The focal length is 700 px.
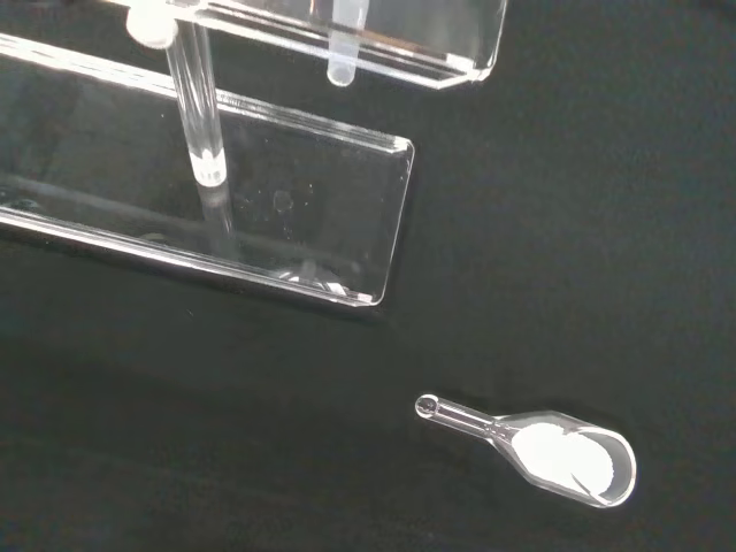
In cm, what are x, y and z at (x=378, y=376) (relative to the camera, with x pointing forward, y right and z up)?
(34.4, 0.4, -4.9)

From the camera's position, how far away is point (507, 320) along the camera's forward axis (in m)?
0.363

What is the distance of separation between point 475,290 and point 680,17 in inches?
9.16

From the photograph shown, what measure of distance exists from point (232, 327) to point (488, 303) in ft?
0.428

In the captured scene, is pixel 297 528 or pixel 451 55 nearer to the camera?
pixel 451 55

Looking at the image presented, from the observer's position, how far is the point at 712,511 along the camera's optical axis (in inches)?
13.59

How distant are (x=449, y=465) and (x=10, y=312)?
0.217 meters

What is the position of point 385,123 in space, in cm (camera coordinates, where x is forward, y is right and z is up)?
(39.1, 0.8, 8.6)

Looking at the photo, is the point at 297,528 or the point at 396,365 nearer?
the point at 297,528

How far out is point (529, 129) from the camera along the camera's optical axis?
40.2cm

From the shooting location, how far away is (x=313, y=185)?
0.371 metres

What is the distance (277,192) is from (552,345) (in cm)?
16.3

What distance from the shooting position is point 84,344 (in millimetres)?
330

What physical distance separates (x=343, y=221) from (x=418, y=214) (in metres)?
0.041

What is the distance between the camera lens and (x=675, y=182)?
1.325ft

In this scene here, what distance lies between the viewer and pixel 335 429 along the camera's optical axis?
1.091ft

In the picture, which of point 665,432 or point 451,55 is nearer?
point 451,55

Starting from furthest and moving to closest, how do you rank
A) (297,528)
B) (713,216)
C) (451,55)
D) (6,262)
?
1. (713,216)
2. (6,262)
3. (297,528)
4. (451,55)

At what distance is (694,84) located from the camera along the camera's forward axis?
42.8cm

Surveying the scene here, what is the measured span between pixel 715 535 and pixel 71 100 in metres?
0.388

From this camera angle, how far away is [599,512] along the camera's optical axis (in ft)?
1.106

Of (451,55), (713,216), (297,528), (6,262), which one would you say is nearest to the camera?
(451,55)

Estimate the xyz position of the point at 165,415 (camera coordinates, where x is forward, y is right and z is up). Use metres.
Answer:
(0.324, -0.095, -0.064)
